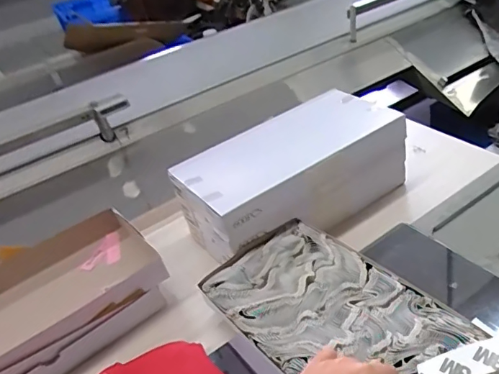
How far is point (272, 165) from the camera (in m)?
0.646
